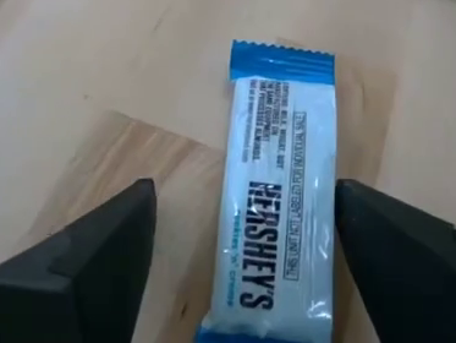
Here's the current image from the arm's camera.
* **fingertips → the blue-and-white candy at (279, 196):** 0.9 centimeters.
